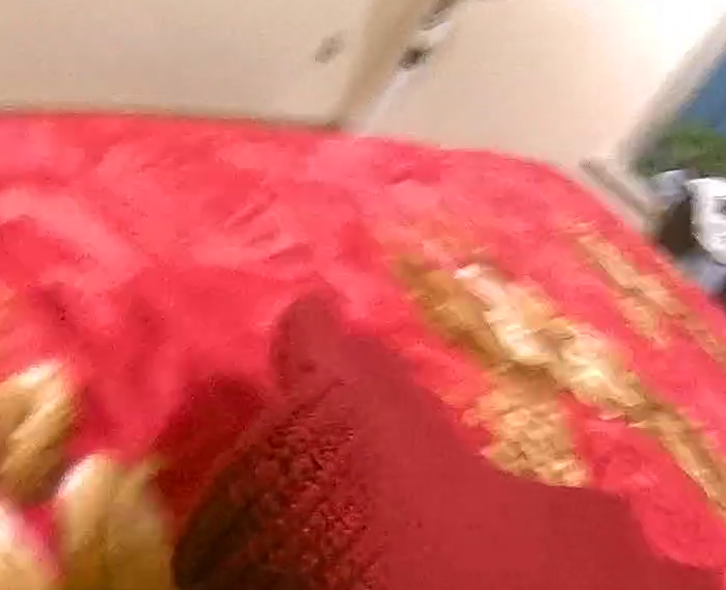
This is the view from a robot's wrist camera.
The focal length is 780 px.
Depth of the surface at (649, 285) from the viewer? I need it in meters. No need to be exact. 1.28 meters.
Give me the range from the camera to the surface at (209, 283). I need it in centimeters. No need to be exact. About 45 centimeters.
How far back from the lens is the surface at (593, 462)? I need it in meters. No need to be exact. I'd estimate 0.56 meters.
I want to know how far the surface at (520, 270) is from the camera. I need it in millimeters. About 865 millimeters.
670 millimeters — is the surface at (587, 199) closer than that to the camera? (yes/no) no
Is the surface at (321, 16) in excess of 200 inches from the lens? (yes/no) no
